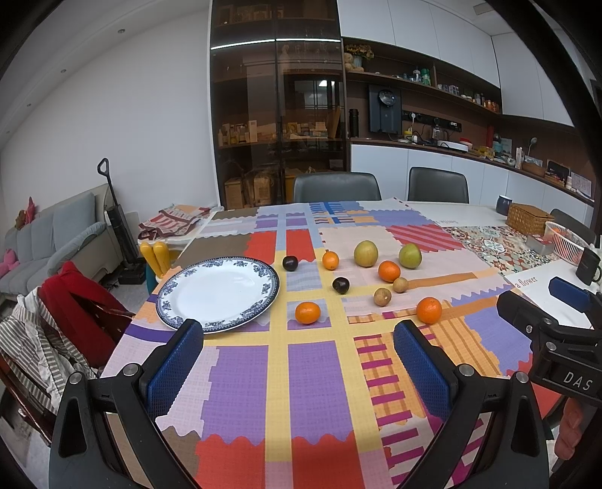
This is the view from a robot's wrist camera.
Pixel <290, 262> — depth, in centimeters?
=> 43.2 cm
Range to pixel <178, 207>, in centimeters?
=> 161.6 cm
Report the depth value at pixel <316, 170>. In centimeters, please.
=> 149.7 cm
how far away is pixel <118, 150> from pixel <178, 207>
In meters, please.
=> 0.851 m
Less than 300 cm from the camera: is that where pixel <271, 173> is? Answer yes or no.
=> Yes
